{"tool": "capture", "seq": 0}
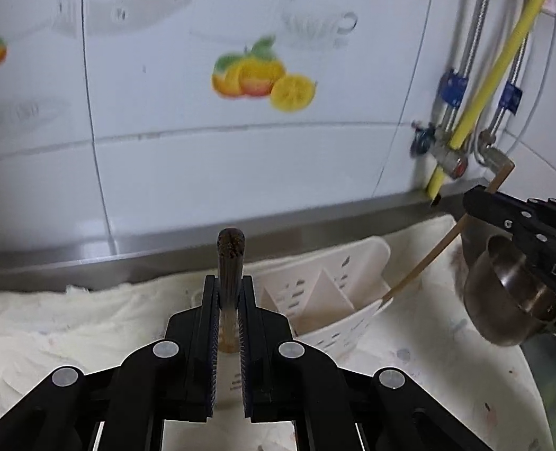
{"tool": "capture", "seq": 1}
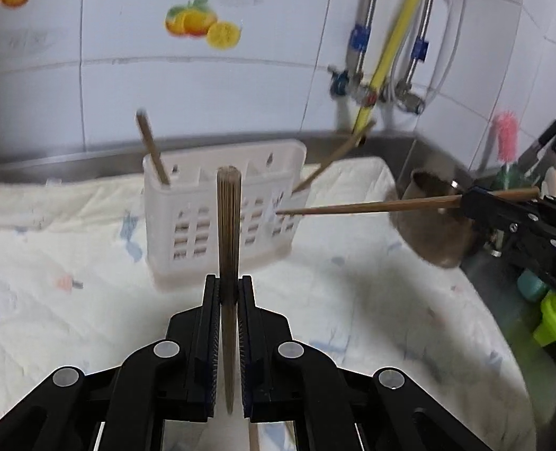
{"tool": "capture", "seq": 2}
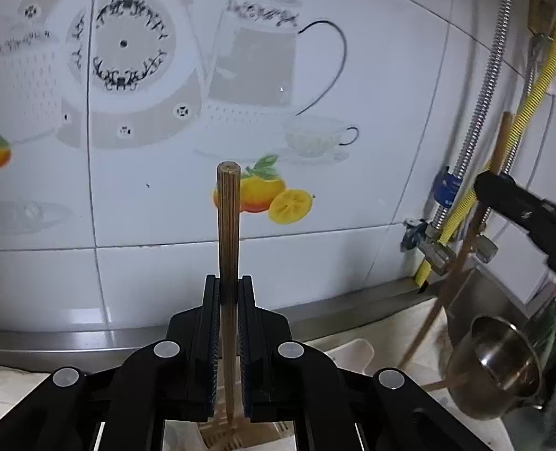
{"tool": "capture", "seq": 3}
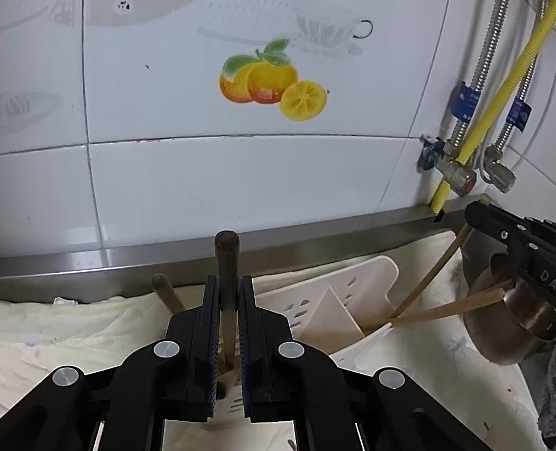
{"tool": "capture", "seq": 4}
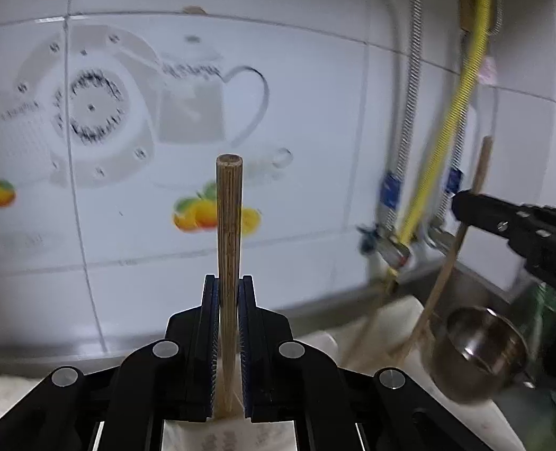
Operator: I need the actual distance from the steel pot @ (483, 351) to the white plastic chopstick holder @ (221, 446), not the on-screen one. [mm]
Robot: 501
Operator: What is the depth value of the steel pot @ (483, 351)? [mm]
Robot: 500
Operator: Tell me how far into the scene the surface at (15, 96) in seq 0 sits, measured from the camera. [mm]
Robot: 169
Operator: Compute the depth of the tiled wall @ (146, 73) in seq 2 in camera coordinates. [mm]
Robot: 186
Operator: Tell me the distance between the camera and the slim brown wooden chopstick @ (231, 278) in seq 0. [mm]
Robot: 117
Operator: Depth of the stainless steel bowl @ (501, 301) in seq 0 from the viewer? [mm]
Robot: 374
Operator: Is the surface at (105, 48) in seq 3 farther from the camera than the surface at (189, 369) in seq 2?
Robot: yes
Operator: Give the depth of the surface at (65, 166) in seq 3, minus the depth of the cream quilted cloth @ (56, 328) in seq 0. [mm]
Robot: -65
